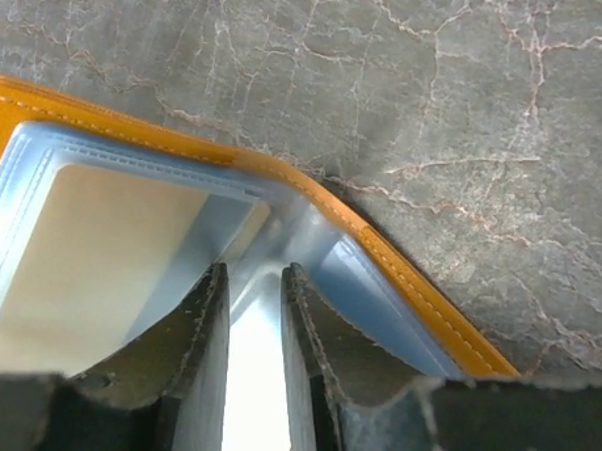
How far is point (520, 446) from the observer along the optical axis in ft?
0.11

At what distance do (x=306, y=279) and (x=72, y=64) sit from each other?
167mm

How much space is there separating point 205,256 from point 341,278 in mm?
35

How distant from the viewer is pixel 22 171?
0.11m

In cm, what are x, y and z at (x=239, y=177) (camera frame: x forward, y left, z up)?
(13.3, 1.5, 1.1)

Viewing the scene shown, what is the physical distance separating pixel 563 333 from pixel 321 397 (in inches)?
2.88

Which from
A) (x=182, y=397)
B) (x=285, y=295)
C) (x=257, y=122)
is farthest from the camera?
(x=257, y=122)

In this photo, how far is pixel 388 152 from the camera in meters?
0.15

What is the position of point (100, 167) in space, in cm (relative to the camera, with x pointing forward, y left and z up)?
(11.2, 4.1, 1.2)

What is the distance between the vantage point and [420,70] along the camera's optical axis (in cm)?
14.2

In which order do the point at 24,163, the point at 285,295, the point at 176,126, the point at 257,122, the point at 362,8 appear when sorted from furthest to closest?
the point at 176,126, the point at 257,122, the point at 362,8, the point at 285,295, the point at 24,163

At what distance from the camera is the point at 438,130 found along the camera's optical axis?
0.455ft

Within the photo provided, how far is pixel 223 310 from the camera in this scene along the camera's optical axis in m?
0.13

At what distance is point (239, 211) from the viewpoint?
0.441ft

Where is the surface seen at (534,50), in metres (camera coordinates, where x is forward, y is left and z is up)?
(0.126, -0.051, 0.038)

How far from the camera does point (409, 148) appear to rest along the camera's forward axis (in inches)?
5.62

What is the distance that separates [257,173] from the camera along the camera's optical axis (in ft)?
0.45

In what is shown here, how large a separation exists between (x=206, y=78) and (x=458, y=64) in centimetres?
8.6

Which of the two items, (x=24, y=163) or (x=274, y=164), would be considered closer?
(x=24, y=163)

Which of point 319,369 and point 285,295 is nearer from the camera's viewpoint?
point 319,369

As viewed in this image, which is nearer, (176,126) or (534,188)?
(534,188)

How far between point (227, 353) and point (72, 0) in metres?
0.18

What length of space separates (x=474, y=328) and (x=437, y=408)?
0.336 feet
